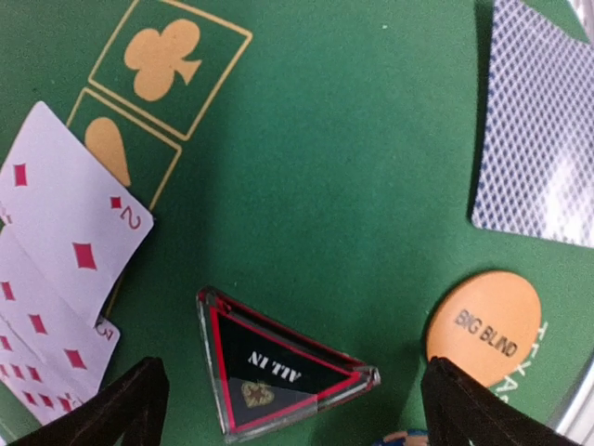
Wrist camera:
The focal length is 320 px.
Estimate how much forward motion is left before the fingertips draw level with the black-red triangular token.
0.7cm
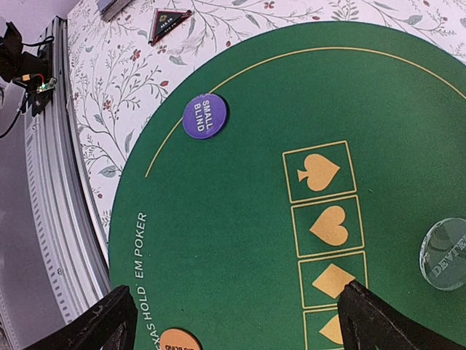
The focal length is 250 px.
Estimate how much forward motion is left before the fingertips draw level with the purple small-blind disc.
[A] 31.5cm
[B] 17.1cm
B
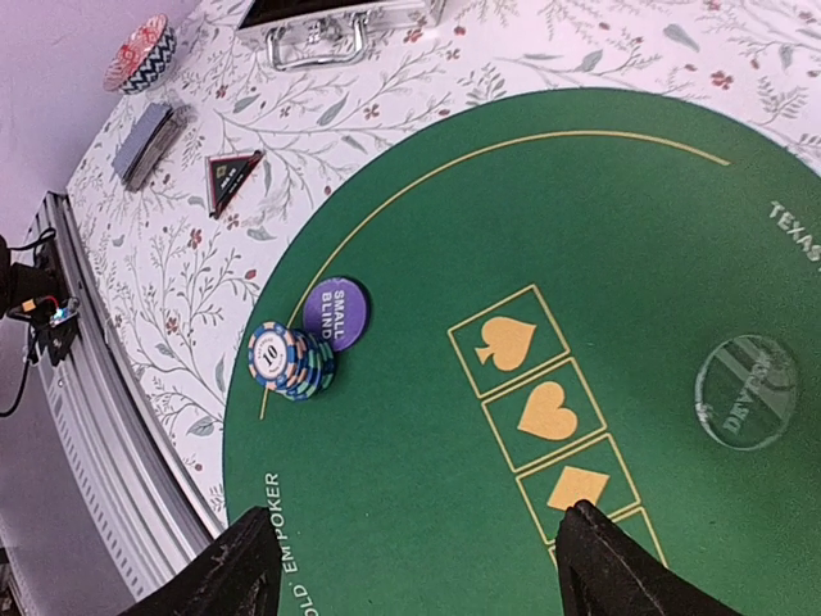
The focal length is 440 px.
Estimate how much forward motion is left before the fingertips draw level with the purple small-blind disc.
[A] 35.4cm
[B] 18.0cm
B
